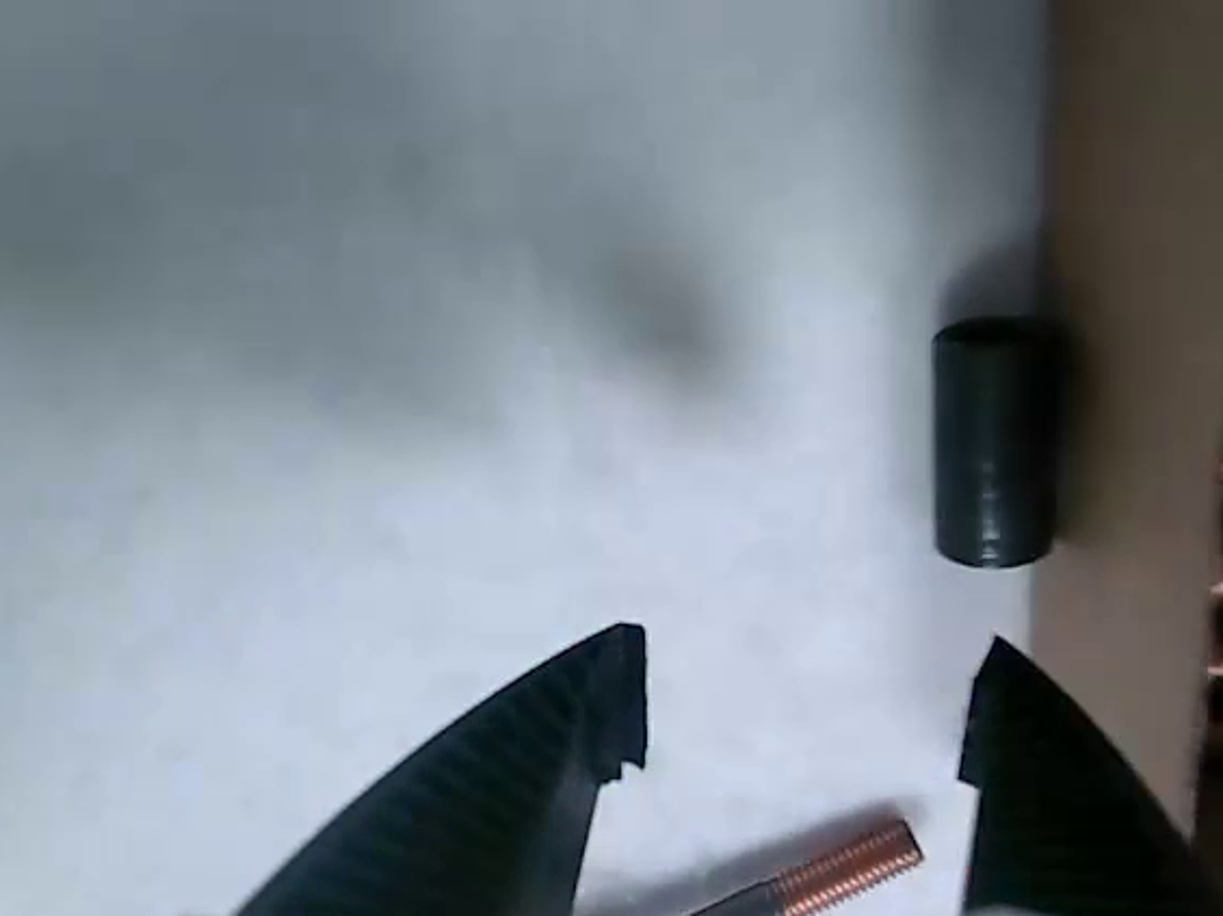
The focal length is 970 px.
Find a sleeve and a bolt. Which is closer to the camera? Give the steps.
Sleeve: pixel (992, 440), depth ≈ 14.4 cm
Bolt: pixel (743, 912), depth ≈ 18.3 cm
Compare the depths: 14.4 < 18.3
Answer: sleeve
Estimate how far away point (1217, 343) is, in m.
0.110
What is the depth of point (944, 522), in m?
0.154
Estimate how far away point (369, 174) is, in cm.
13.6
